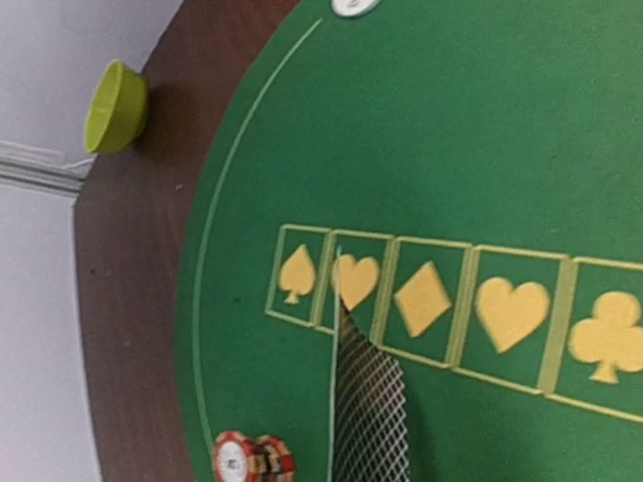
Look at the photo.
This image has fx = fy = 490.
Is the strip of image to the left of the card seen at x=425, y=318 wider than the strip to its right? Yes.
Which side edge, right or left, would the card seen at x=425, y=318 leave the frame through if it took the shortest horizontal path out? Right.
